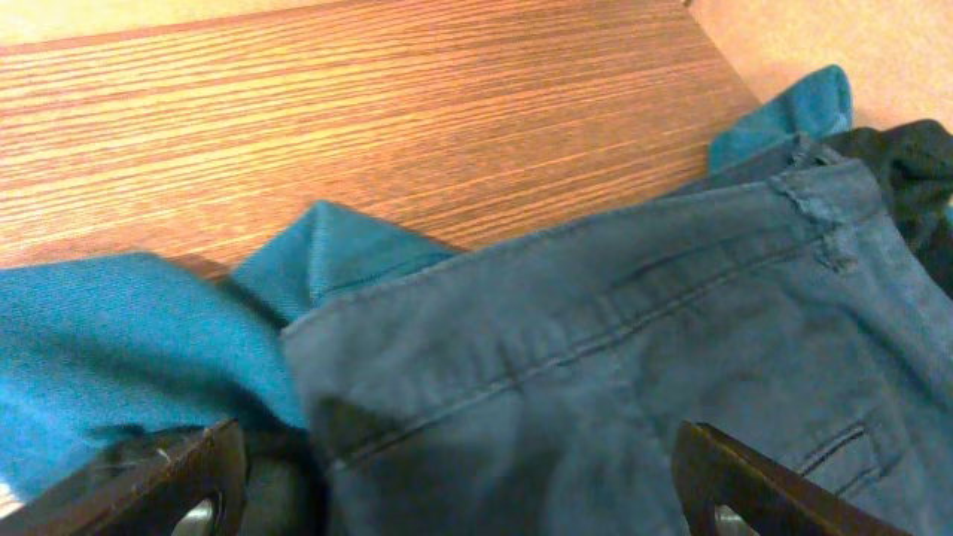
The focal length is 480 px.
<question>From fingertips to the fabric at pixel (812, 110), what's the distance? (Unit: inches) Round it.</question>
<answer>Approximately 9 in.</answer>
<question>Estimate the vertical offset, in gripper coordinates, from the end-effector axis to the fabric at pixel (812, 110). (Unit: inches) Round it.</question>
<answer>Up: 2 in.</answer>
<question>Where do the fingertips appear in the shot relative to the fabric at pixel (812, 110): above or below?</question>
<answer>Below.</answer>
